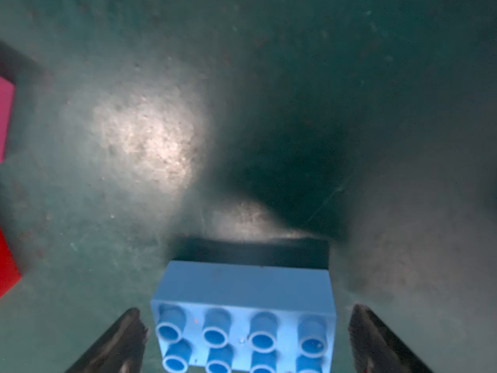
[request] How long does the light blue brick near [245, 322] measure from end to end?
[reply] Around 6.0 cm long.
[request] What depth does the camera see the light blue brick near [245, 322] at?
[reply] It's about 8.7 cm away.
